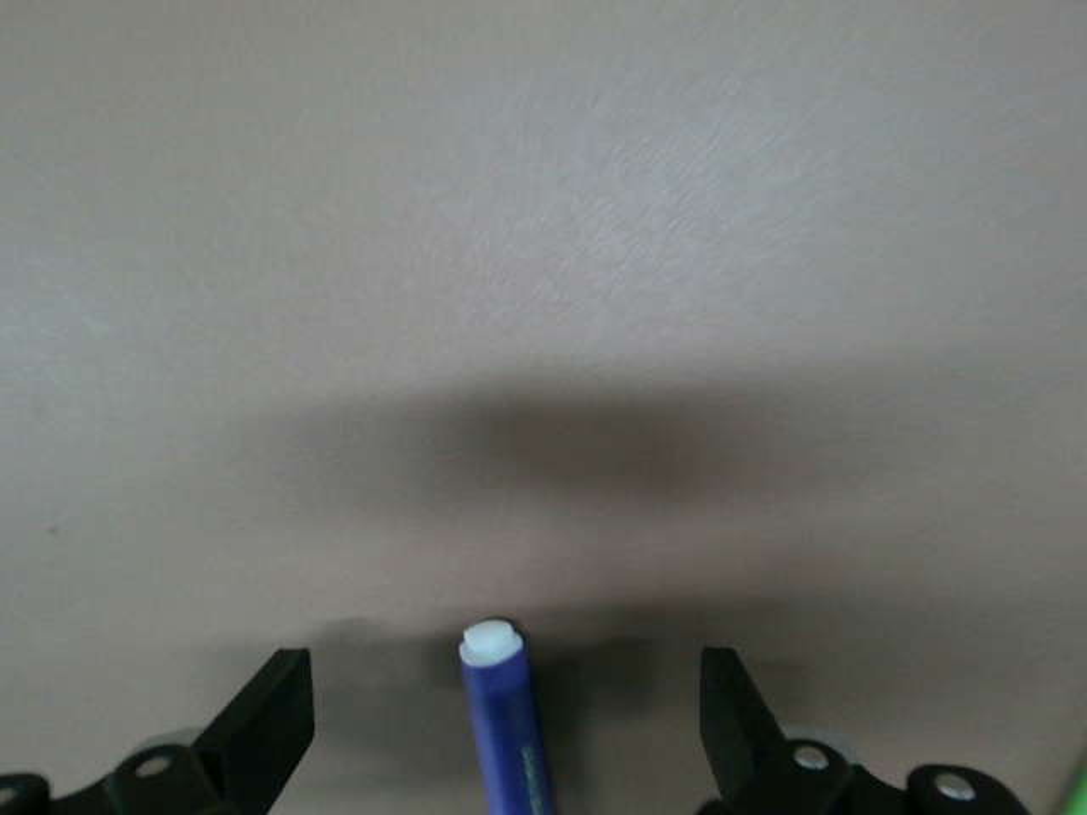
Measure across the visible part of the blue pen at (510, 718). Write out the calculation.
Physical span ≈ 1.5 cm
Endpoints: (472, 725), (536, 714)
Apparent span = √((536 - 472)² + (725 - 714)²) = 65 px
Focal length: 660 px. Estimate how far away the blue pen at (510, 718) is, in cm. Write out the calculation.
Distance = focal length · physical span / apparent span = 660 · 1.5 / 65 = 15.2 cm
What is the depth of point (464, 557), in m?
0.155
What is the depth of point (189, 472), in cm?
16.0
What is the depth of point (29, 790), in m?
0.098
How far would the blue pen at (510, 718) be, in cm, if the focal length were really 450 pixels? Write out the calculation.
Distance = focal length · physical span / apparent span = 450 · 1.5 / 65 = 10.4 cm
